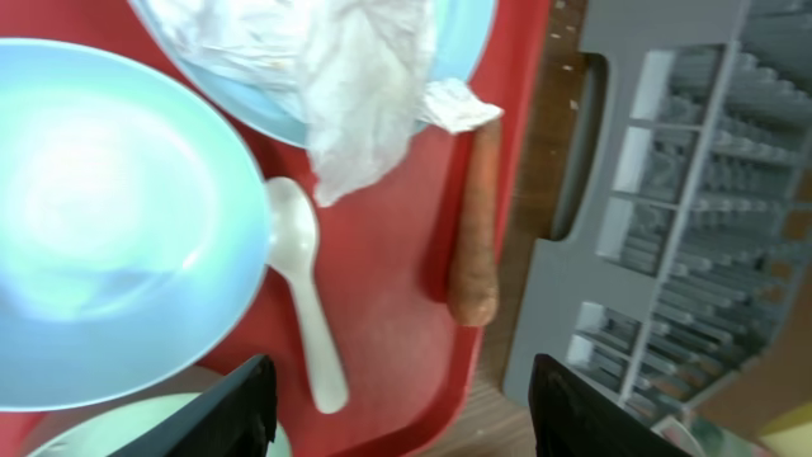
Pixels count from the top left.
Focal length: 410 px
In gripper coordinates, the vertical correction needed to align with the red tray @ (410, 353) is 14.1cm down.
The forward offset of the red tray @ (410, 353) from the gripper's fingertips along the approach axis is 16.0cm.
